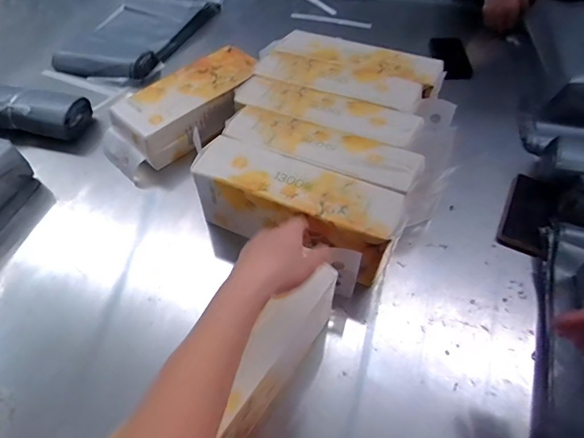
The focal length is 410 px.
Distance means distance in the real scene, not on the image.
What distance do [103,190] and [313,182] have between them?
0.424 m

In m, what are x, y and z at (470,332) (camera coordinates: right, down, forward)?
(0.253, 0.161, 0.600)

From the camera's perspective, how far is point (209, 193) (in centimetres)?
64.5

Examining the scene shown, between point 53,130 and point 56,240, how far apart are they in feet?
0.835

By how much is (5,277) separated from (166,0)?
0.908 meters

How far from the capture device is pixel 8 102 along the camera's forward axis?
81.9 centimetres

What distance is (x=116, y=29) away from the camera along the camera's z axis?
1.084m

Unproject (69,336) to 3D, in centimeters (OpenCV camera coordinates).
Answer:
(-32.5, 17.1, 58.4)

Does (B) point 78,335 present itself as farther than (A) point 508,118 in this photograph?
No

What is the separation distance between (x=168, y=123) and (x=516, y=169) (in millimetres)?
669

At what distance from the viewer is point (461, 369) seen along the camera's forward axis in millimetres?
568

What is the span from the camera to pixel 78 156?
82.3cm

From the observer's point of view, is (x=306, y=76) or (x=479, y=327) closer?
(x=479, y=327)

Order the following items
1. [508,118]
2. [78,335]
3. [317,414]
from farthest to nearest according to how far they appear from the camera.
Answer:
1. [508,118]
2. [78,335]
3. [317,414]

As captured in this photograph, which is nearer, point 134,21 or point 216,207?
point 216,207

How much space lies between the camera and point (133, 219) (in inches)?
28.85

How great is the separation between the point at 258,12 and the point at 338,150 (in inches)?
30.08

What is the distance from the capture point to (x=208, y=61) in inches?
34.02

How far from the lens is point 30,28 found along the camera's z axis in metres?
1.163

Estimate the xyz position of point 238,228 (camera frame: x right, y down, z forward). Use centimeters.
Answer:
(-9.0, 1.7, 68.5)

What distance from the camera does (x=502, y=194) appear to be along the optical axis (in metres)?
0.784

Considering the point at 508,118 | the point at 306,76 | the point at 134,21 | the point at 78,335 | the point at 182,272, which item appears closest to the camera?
the point at 78,335

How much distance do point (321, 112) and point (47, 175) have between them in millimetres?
551
